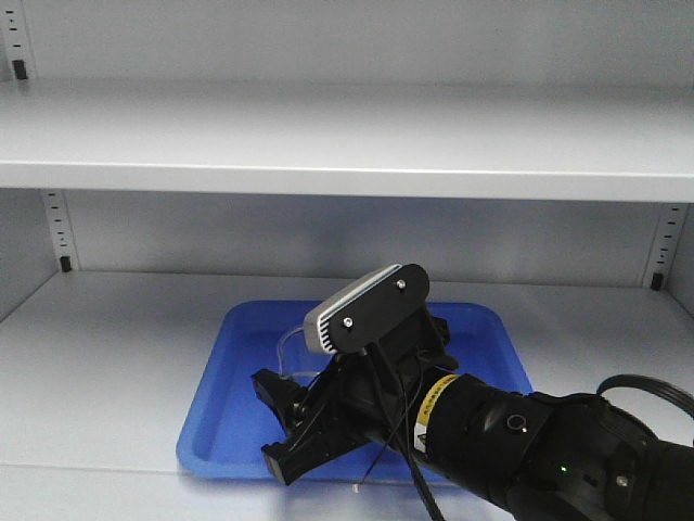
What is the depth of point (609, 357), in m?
0.623
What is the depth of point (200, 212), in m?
0.780
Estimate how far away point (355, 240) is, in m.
0.794
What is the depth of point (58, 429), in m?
0.522
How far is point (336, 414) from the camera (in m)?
0.340
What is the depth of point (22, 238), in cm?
70.9
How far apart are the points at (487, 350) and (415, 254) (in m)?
0.213
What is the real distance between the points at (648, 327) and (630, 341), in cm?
5.0
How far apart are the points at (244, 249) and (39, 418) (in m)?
0.358
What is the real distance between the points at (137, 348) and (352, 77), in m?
0.434
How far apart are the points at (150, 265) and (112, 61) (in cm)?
29.6
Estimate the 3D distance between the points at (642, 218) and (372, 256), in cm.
38.3
